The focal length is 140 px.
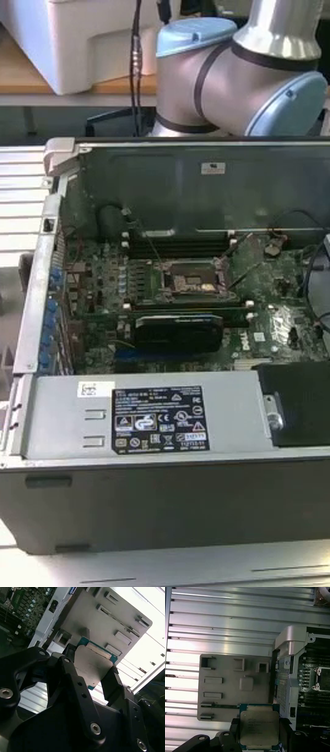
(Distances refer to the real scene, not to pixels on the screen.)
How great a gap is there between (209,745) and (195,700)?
35.7 cm

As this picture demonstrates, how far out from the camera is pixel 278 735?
0.146 metres

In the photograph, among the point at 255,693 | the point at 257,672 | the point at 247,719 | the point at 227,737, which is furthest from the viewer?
the point at 255,693

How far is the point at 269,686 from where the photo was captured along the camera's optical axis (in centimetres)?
41.8

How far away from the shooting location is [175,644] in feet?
1.417

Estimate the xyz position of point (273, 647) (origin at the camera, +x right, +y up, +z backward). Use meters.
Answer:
(0.077, 0.065, -0.400)

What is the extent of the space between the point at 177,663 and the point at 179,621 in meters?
0.132

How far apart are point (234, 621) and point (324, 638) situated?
270mm

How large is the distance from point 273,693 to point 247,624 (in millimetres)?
230

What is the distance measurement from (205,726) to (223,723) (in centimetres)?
5.8

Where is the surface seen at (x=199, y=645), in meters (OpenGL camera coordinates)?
(-0.150, 0.075, -0.431)

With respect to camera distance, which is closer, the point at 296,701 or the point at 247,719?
the point at 247,719

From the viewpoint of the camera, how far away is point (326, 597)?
16.47 inches

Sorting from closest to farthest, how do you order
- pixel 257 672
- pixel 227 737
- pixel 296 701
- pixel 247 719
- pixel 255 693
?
1. pixel 227 737
2. pixel 247 719
3. pixel 296 701
4. pixel 257 672
5. pixel 255 693

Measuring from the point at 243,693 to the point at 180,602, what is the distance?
34.8cm

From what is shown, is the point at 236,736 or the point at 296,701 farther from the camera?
the point at 296,701

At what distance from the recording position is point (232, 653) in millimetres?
430

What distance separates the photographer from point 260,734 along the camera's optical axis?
0.147 metres

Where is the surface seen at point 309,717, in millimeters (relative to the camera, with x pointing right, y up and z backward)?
(191, -146, -407)

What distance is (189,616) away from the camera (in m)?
0.433

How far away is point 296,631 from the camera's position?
0.261m

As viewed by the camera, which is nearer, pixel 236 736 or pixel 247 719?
pixel 236 736

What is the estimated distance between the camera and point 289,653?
27.1 centimetres
